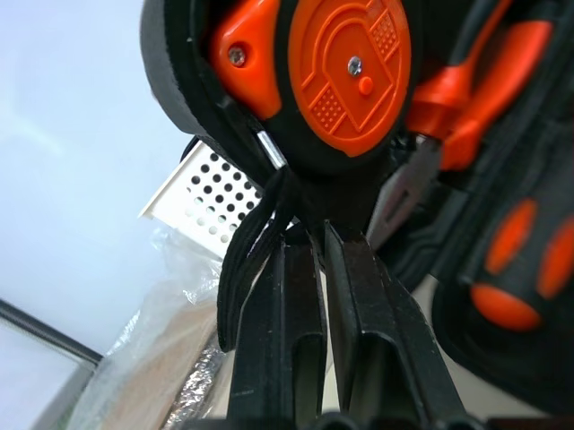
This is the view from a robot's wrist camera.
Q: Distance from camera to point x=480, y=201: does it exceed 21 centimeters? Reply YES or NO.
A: NO
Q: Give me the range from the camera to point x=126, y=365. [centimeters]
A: 36.8 centimeters
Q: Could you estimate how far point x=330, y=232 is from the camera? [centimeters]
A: 8.5 centimeters
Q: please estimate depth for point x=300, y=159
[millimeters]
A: 86 millimeters
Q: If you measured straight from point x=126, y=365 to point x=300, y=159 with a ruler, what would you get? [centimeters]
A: 37.1 centimeters
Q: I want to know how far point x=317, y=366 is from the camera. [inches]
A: 2.4 inches
